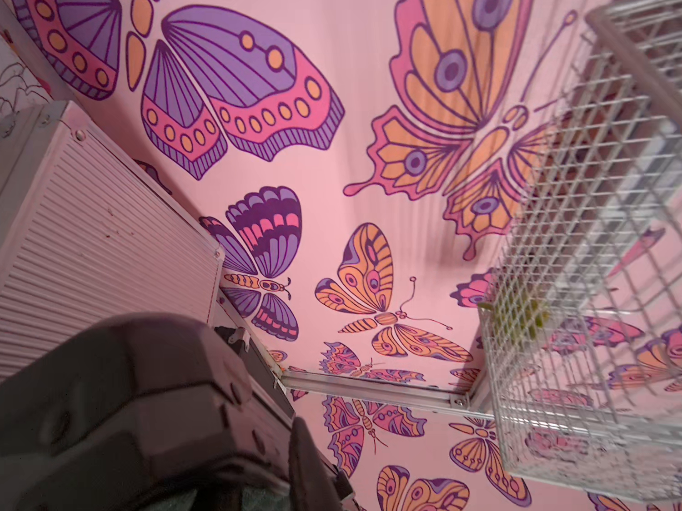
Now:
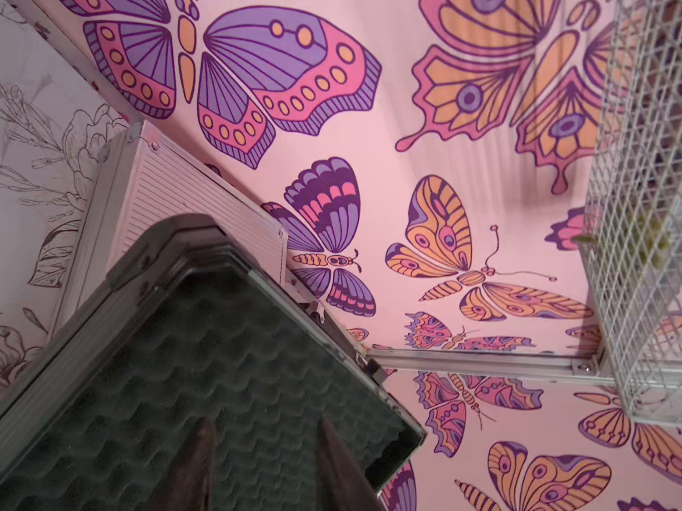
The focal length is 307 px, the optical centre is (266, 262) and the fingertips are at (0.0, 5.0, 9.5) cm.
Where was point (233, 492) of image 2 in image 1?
out of view
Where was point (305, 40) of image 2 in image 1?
[275, 63]
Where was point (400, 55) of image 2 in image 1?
[364, 106]
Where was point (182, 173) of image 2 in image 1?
[110, 172]
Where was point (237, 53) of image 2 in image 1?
[199, 53]
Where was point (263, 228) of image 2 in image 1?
[200, 246]
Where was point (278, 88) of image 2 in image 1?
[237, 103]
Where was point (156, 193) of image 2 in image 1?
[72, 193]
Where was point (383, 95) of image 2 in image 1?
[341, 139]
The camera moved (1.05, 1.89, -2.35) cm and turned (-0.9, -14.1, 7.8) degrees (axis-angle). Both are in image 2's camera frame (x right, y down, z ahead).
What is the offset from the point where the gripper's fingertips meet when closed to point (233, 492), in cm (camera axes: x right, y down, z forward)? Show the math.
Same point in image 1: out of view, so can't triangulate
Estimated depth ≈ 21.4 cm
Right of the camera ≈ -2.2 cm
Down from the camera ≈ 15.1 cm
From the fingertips = (right, down, depth) - fingertips = (-2.2, 15.1, 21.4) - (0.0, 5.0, 9.5) = (-2.2, 10.1, 11.9) cm
Between the fingers? no
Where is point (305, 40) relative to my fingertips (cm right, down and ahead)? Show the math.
Same point in image 1: (275, 63)
Lens distortion: small
With the camera's turn undone = (275, 63) rotated by (0.9, 14.1, -7.8) degrees = (324, 46)
Shift in x = 324 - 305 = 19 px
Pixels from centre = 324 - 266 = 58 px
Depth = (focal length * move right - pixels from centre * move ahead) / shift = (307 * 1.05 - 58 * (-2.35)) / 19 = (322.35 - (-136.3)) / 19 = 458.65 / 19 = 24.1 cm
Right of the camera ≈ 3.1 cm
Down from the camera ≈ -16.4 cm
From the fingertips = (right, down, depth) - fingertips = (3.1, -16.4, 24.1) - (0.0, 5.0, 9.5) = (3.1, -21.4, 14.6) cm
Between the fingers? no
